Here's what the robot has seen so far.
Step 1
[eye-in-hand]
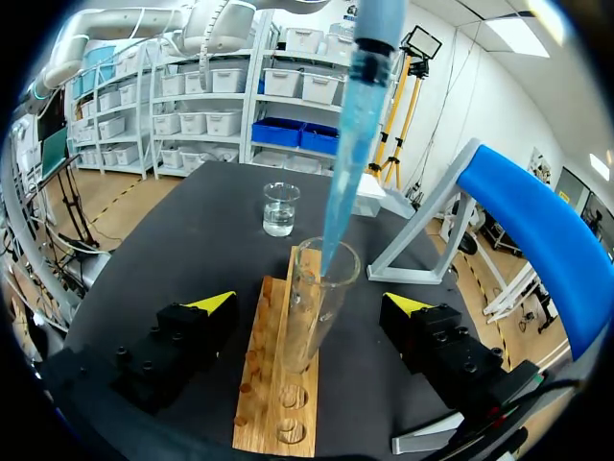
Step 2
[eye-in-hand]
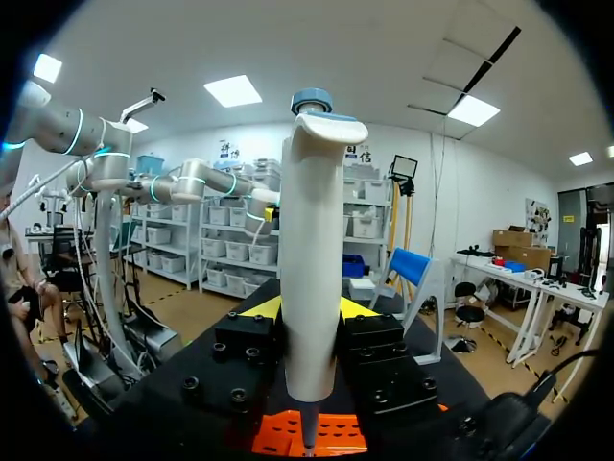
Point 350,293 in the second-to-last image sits 29.9cm from the camera.
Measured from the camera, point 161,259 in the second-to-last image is 26.8cm away.
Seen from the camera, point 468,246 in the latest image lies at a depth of 246.7cm.
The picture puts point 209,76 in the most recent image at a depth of 162.8cm.
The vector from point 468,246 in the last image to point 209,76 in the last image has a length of 424.3cm.
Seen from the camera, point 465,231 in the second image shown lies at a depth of 248.0cm.
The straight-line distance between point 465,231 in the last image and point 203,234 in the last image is 408.3cm.
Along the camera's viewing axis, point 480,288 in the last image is 225.1cm out.
